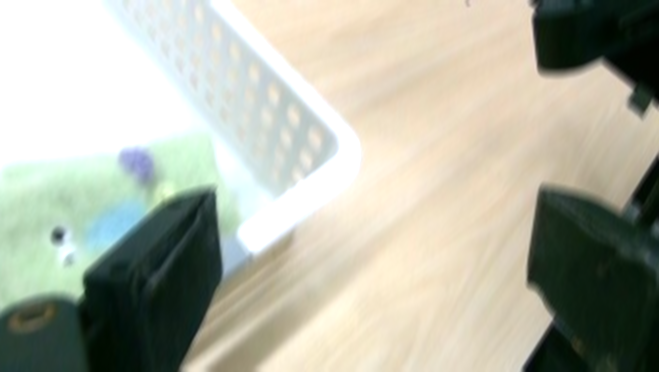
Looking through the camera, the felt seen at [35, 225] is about 15.6 centimetres away.
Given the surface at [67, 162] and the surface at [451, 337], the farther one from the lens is the surface at [451, 337].
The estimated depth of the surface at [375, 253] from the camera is 24.2 centimetres.
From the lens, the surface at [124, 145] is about 23.7 centimetres away.
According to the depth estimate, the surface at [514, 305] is 24.9 centimetres from the camera.
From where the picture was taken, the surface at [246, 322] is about 20.4 centimetres away.
